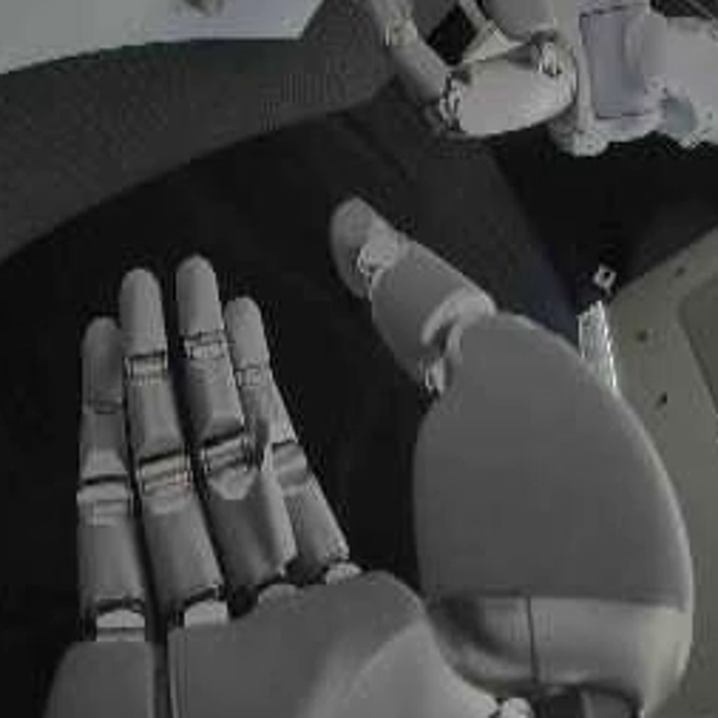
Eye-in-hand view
Q: From the camera's point of view, is point 205,120 more than 77 centimetres away? Yes or no?
A: No
Q: 25 centimetres — is point 293,109 closer than that to the camera? Yes or no?
A: No
Q: From the camera's point of view, is point 61,180 or point 131,1 farther away?
A: The more distant is point 61,180.
